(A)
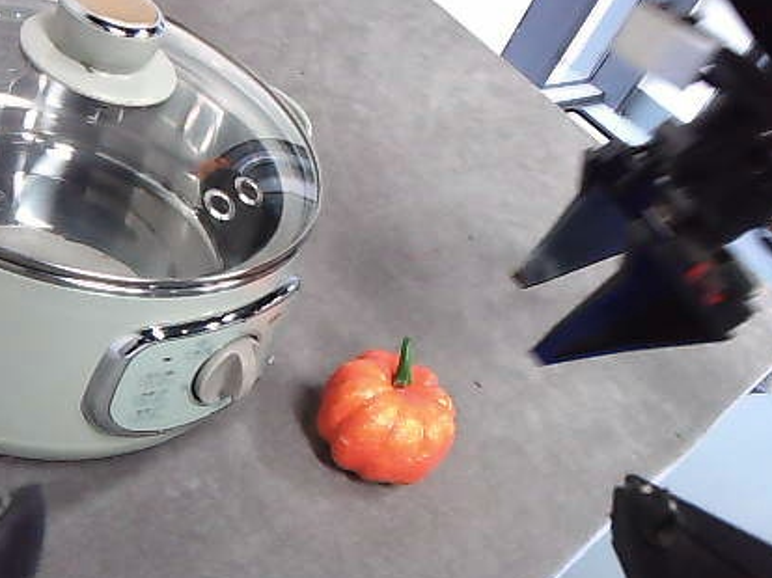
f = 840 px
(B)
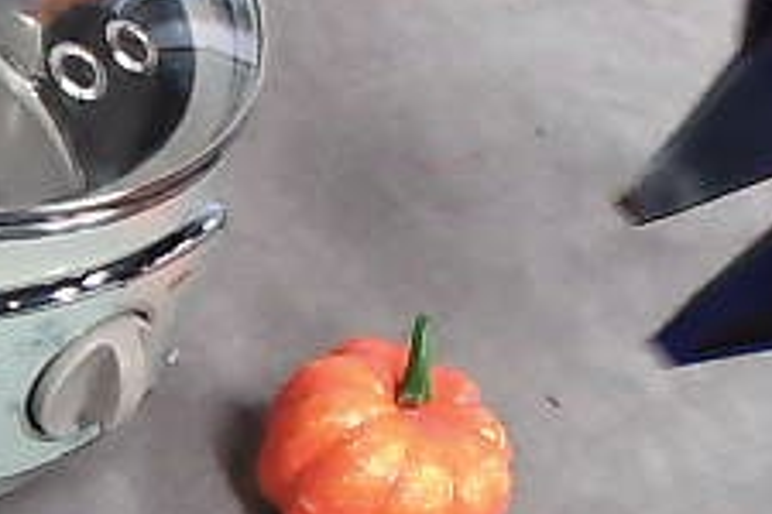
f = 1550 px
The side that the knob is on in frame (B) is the left.
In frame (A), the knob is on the left.
